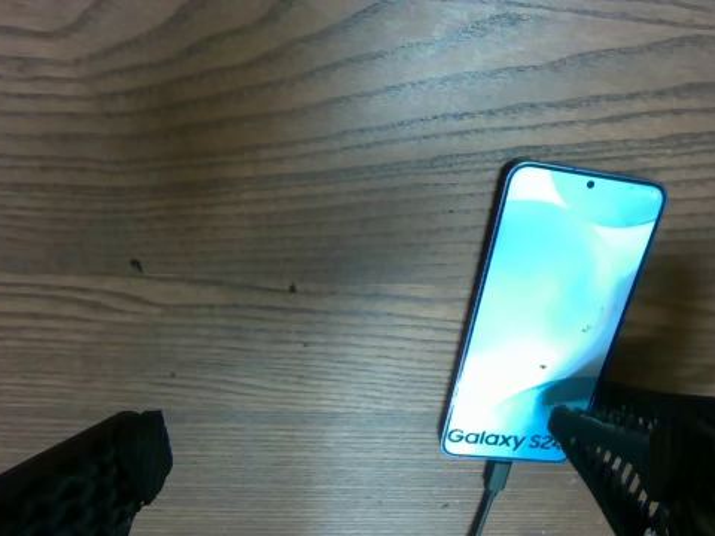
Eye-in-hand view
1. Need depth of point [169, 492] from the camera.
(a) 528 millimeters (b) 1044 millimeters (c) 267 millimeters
c
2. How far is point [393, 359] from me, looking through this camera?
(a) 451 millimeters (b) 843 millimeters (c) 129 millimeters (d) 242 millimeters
d
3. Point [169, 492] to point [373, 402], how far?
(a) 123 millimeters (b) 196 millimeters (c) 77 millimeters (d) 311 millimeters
a
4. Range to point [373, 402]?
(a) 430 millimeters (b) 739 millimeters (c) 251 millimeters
c
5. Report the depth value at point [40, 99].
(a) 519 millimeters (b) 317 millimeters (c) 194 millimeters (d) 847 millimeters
c
